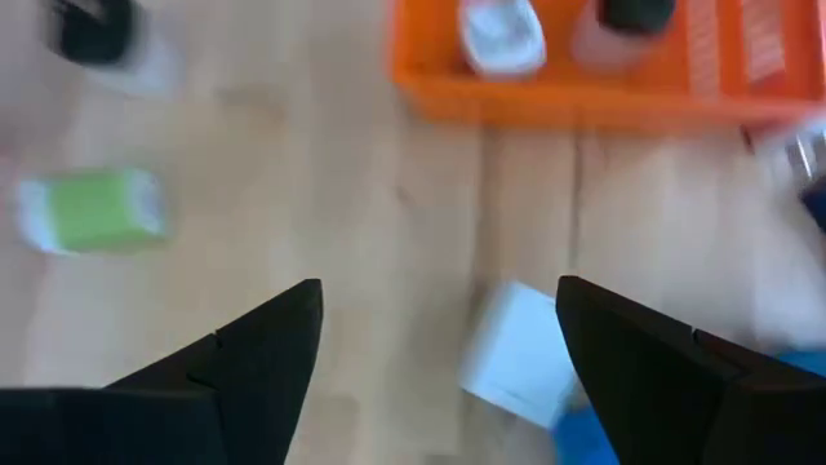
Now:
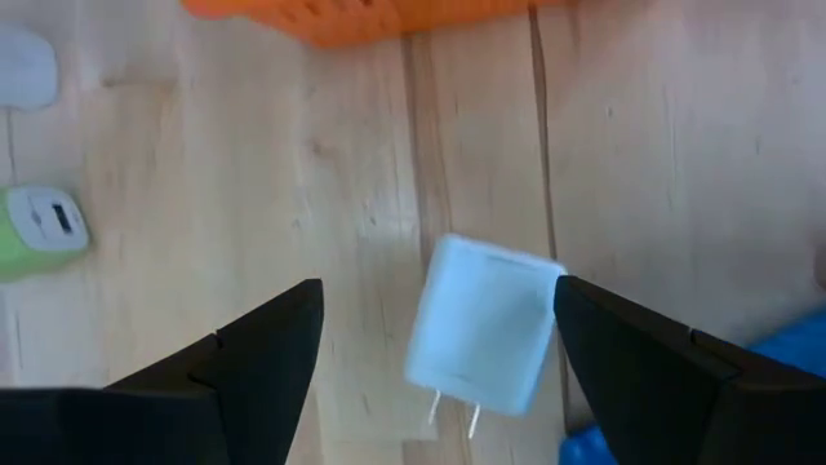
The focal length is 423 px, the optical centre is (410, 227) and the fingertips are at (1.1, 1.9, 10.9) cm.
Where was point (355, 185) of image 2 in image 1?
[427, 230]
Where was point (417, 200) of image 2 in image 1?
[474, 252]
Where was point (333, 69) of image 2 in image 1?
[428, 135]
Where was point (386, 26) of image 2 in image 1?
[472, 112]
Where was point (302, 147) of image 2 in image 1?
[389, 192]
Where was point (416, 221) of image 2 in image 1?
[470, 269]
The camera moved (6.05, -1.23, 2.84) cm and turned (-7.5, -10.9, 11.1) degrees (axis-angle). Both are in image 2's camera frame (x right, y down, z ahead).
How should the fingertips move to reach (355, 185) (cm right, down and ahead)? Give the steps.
Match in image 1: (427, 230)
Lens distortion: small
Without the rotation = (427, 230) rotated by (7.5, 10.9, -11.1) degrees = (504, 162)
Disparity in x = 504 - 355 = 149 px
Pixels from centre = 504 - 410 = 94 px
Depth = (focal length * move right - pixels from centre * move ahead) / disparity = (423 * 6.05 - 94 * 2.84) / 149 = (2559.15 - 266.96) / 149 = 2292.19 / 149 = 15.4 cm
Right of the camera = (x - centre x) * depth / focal length = (355 - 410) * 15.4 / 423 = -2.0 cm
Down from the camera = (y - centre y) * depth / focal length = (185 - 227) * 15.4 / 423 = -1.5 cm
From the fingertips = (right, down, depth) - fingertips = (-2.0, -1.5, 15.4) - (1.1, 1.9, 10.9) = (-3.1, -3.4, 4.5) cm
Between the fingers? no
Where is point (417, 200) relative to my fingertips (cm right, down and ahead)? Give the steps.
Match in image 1: (474, 252)
Lens distortion: small
Without the rotation = (474, 252) rotated by (7.5, 10.9, -11.1) degrees = (558, 175)
Disparity in x = 558 - 417 = 141 px
Pixels from centre = 558 - 410 = 148 px
Depth = (focal length * move right - pixels from centre * move ahead) / disparity = (423 * 6.05 - 148 * 2.84) / 141 = (2559.15 - 420.32) / 141 = 2138.83 / 141 = 15.2 cm
Right of the camera = (x - centre x) * depth / focal length = (417 - 410) * 15.2 / 423 = 0.3 cm
Down from the camera = (y - centre y) * depth / focal length = (200 - 227) * 15.2 / 423 = -1.0 cm
From the fingertips = (right, down, depth) - fingertips = (0.3, -1.0, 15.2) - (1.1, 1.9, 10.9) = (-0.8, -2.9, 4.3) cm
Between the fingers? no
